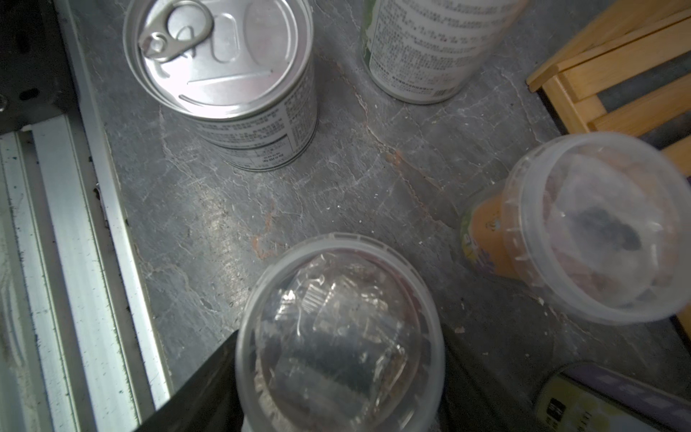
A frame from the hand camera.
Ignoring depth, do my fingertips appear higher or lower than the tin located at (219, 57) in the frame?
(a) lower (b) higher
a
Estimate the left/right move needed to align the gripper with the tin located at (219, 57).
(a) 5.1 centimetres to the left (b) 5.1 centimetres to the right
a
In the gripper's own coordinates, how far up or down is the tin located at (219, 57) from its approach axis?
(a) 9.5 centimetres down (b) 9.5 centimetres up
b
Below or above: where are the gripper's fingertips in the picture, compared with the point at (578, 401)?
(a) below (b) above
b
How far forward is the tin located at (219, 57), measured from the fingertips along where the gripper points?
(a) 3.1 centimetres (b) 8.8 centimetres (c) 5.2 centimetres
c
